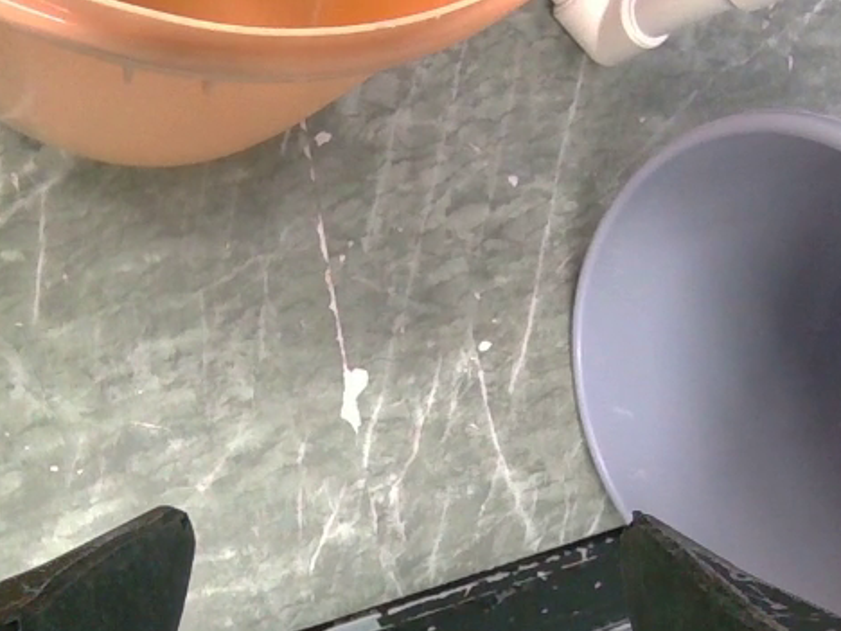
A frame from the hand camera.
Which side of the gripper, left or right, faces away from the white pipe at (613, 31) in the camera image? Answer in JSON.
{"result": "left"}
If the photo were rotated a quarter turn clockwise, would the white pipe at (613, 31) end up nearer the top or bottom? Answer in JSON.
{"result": "bottom"}
